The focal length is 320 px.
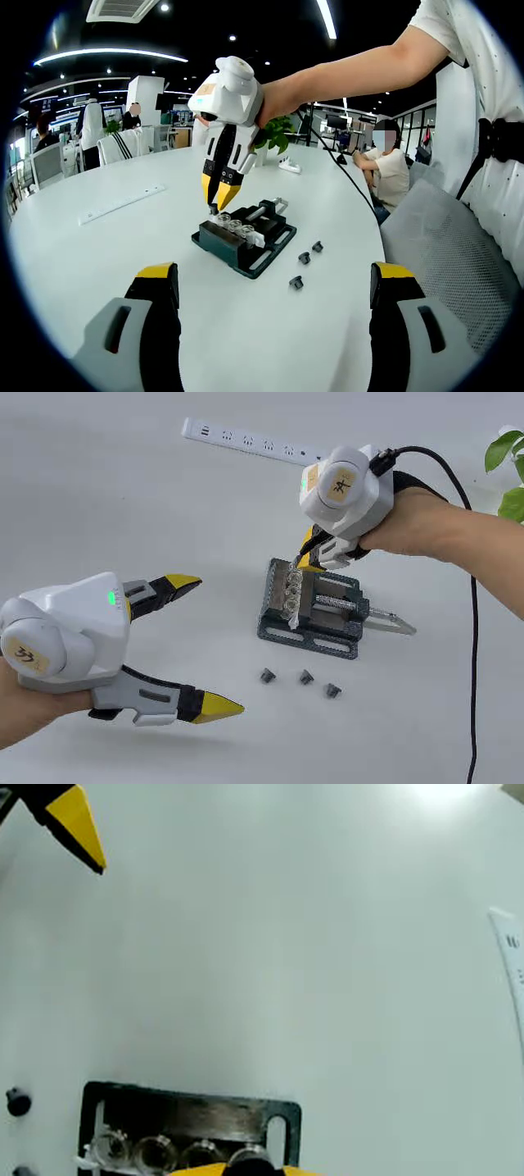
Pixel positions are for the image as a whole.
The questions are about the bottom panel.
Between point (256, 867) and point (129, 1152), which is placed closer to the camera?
point (129, 1152)

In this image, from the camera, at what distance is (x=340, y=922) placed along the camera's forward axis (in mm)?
248

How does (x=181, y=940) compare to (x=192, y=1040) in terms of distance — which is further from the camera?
(x=181, y=940)

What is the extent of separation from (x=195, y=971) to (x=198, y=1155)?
0.12 metres

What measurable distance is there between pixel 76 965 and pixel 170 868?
109 millimetres

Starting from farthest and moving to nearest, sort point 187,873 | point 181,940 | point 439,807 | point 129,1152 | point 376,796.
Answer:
point 439,807 > point 376,796 > point 187,873 > point 181,940 > point 129,1152

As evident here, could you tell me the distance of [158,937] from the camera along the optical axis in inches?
8.69

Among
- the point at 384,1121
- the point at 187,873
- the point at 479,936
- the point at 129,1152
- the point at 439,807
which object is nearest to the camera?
the point at 129,1152

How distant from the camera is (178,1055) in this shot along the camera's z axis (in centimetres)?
19.1

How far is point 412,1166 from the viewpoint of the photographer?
0.18 m

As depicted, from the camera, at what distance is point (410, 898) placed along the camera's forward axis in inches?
10.76

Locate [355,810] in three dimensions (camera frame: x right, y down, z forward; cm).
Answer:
(10.7, -19.6, 31.6)

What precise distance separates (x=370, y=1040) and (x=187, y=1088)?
0.13m

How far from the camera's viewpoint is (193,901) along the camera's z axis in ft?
0.78

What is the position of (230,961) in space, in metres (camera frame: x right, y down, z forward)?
(-0.022, -0.013, 0.221)

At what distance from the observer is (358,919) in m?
0.25

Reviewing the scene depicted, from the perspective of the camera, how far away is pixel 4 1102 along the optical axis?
15.8 cm

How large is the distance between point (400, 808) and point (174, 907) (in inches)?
12.31

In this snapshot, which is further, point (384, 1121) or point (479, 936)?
point (479, 936)

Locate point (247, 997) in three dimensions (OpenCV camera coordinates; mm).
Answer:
(-9, 12, 213)

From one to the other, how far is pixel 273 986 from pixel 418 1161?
0.549ft

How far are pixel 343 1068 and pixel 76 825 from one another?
213 mm

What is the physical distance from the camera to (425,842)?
12.47 inches
